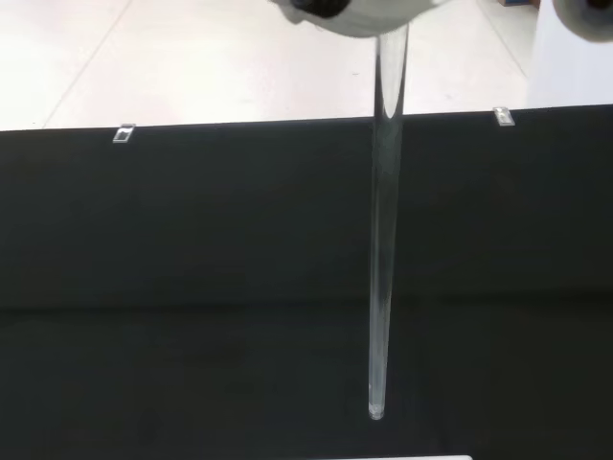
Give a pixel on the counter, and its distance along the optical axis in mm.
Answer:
(192, 249), 603 mm

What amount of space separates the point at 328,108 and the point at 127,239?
195.9cm

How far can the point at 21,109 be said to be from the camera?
263.0 cm

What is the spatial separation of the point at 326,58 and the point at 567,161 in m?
2.33

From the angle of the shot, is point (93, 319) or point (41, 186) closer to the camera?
point (93, 319)

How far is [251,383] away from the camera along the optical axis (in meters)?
0.47

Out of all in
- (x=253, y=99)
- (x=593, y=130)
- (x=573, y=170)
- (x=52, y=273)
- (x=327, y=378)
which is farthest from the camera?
(x=253, y=99)

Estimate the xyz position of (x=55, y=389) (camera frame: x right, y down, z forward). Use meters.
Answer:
(-0.205, 0.128, 0.476)

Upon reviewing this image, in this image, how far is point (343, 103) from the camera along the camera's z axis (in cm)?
252.1

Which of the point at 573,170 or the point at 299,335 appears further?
the point at 573,170

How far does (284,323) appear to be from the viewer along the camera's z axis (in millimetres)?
518

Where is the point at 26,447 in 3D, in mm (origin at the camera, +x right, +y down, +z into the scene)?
(-210, 161, 437)

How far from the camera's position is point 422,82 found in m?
2.65

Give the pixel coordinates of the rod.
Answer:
(385, 230)

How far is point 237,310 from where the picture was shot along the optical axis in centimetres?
53.4

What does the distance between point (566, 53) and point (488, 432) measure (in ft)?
3.73

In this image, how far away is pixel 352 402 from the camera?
0.45m

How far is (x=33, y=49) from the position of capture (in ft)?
10.44

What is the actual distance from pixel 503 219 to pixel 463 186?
0.07 metres
